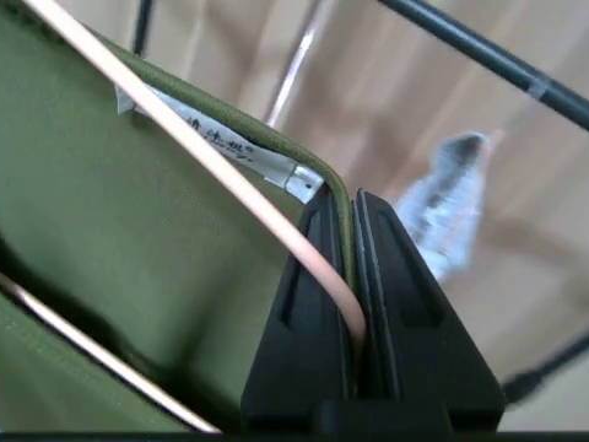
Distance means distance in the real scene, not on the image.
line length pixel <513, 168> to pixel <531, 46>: 187 mm
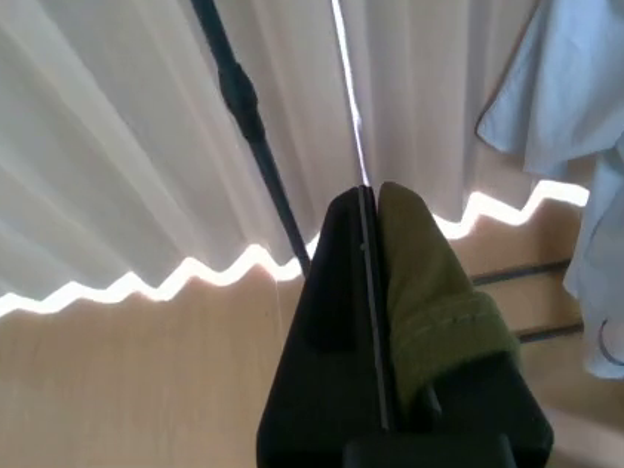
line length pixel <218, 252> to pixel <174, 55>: 634 mm
